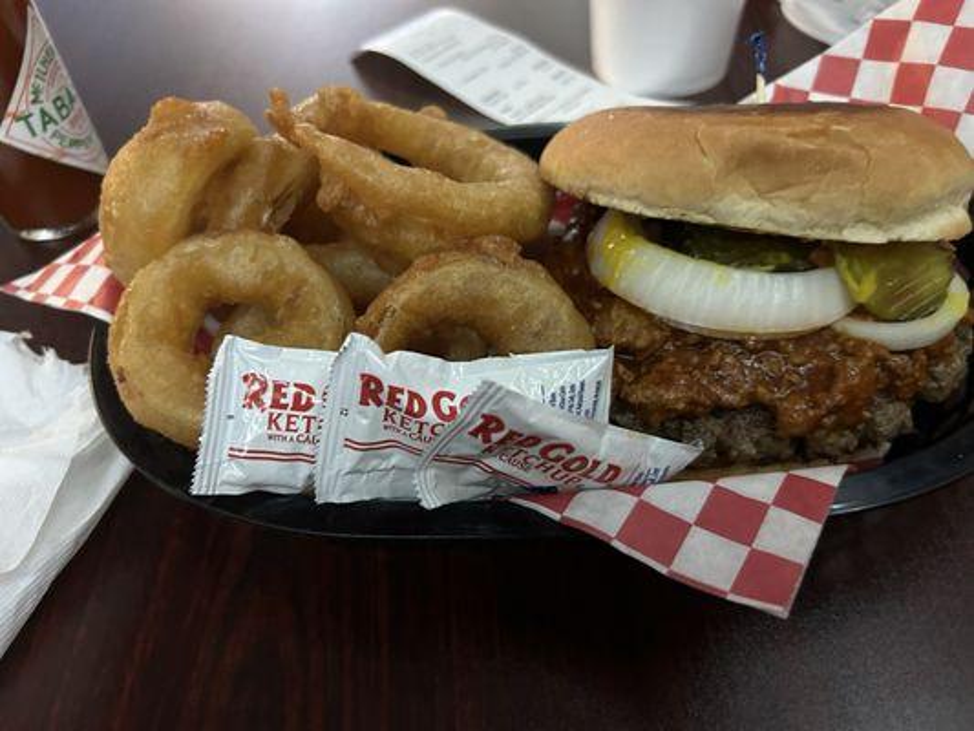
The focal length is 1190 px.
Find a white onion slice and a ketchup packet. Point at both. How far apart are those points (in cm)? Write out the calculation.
White onion slice: at (711, 286), depth ≈ 33.2 cm
Ketchup packet: at (424, 404), depth ≈ 30.2 cm
Gap across the image ≈ 8.4 cm
Depth gap = 33.2 - 30.2 = 3.0 cm
Distance = sqrt(gap across the image^2 + depth gap^2) = sqrt(8.4^2 + 3.0^2) = 8.9 cm
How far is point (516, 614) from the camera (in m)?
0.32
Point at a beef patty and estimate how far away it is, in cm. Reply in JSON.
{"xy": [761, 382], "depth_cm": 33.5}
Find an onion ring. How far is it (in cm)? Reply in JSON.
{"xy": [424, 189], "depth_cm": 34.7}
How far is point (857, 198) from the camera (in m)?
0.32
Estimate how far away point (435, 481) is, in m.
0.31
